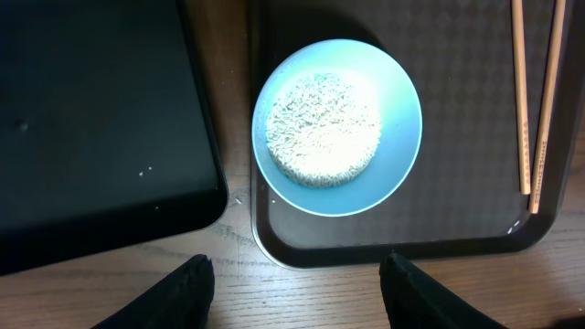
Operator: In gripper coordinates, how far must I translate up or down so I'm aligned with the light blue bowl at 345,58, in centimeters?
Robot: Up by 5 cm.
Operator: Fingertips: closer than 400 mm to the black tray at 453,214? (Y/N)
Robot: Y.
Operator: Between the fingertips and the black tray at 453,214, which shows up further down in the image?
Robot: The fingertips.
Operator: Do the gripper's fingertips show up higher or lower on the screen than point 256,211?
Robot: Lower.
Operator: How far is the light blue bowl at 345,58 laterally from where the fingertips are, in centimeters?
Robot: Right by 4 cm.
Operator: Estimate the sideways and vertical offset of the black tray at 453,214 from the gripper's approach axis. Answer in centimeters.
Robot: Right by 16 cm and down by 10 cm.
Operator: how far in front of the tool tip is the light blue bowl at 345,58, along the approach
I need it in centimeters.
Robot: Approx. 16 cm.
